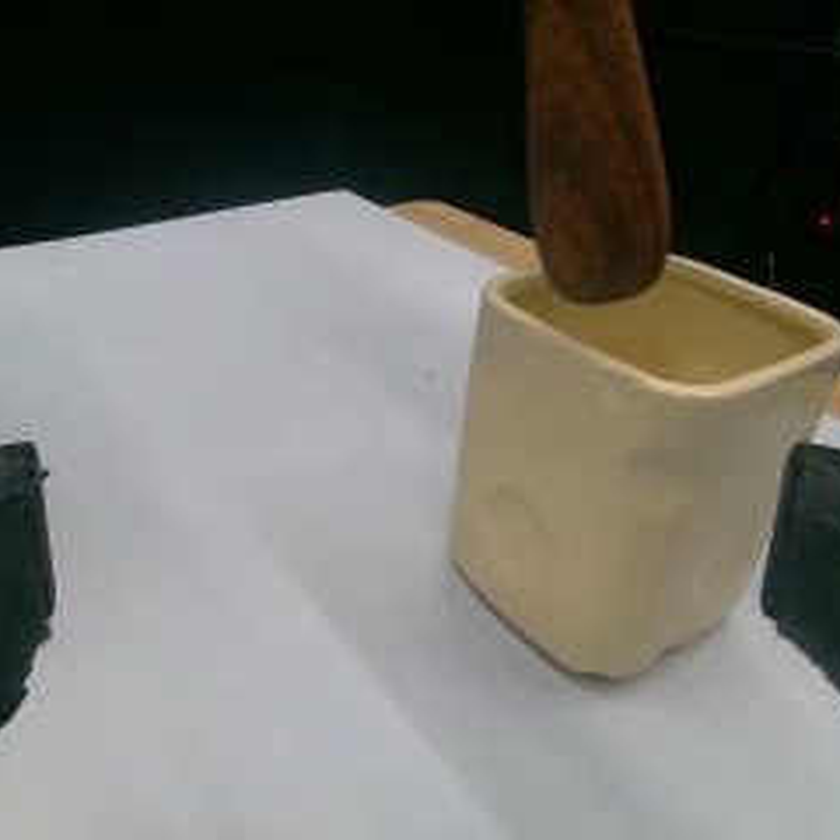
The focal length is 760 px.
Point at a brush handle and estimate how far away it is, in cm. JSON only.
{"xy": [596, 183], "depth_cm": 17.4}
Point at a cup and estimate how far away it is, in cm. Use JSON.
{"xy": [649, 397], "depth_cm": 18.2}
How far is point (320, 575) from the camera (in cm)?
27.8
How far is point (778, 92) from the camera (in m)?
1.333
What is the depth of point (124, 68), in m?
0.804
